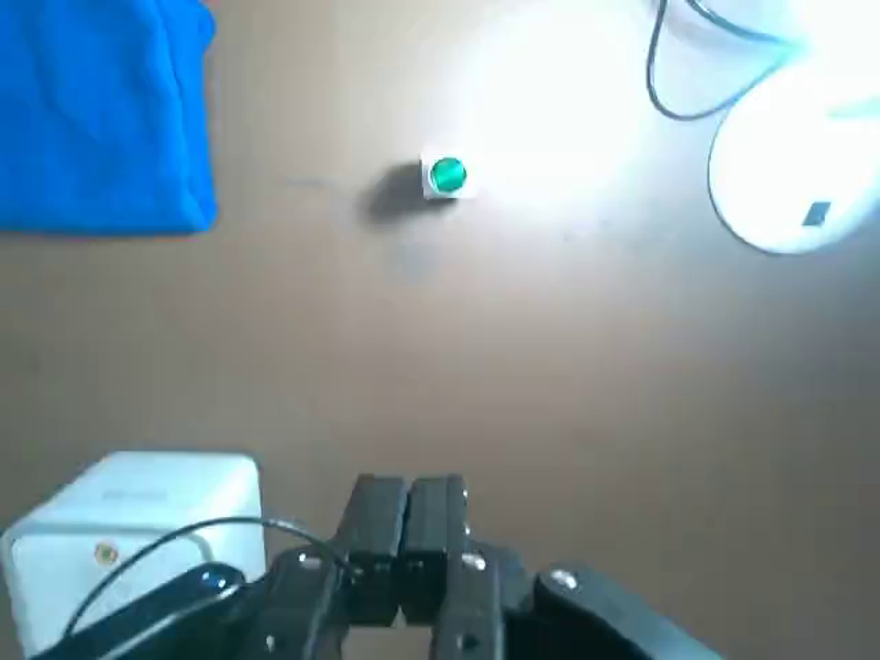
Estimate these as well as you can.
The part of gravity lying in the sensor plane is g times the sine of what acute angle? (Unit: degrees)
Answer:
16
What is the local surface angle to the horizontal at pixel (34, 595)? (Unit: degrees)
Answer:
1
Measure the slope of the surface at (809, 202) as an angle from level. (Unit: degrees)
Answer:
3
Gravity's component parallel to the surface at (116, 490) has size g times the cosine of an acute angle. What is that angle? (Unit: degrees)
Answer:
3
